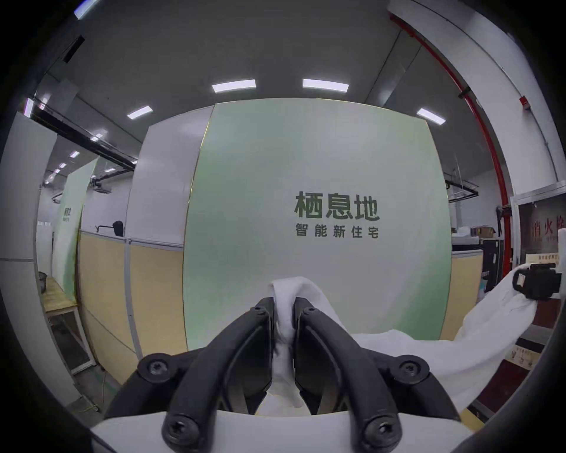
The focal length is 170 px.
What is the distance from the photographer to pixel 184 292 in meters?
0.545

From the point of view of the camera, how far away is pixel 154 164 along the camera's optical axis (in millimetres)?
656

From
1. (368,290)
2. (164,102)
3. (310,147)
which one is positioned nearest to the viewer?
(368,290)

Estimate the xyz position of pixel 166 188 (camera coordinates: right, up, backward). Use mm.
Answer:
(-520, 174, -623)

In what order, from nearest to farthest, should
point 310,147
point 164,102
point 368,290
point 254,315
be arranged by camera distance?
point 254,315, point 368,290, point 310,147, point 164,102

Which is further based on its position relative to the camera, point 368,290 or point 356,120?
point 356,120

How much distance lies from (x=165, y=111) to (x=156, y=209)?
19.368ft

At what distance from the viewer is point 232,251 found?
1.828 ft

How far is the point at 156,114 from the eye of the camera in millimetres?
3752

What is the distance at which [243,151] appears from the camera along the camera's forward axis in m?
0.609

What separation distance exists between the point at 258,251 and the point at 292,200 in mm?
209

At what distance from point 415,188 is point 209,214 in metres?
0.830

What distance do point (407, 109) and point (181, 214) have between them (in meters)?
5.475

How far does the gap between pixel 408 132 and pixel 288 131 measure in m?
0.587

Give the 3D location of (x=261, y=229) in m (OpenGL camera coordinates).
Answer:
(-0.075, -0.008, -0.563)

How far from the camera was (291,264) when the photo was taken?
0.541m

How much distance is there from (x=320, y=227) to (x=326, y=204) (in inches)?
3.31

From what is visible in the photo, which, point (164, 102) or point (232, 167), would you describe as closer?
point (232, 167)

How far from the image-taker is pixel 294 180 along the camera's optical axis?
22.86 inches

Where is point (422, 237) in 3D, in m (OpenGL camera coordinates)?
(0.555, -0.043, -0.516)

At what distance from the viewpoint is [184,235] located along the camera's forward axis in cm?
57.6

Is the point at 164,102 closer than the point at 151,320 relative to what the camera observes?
No

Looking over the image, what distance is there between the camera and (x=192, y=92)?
3.301m
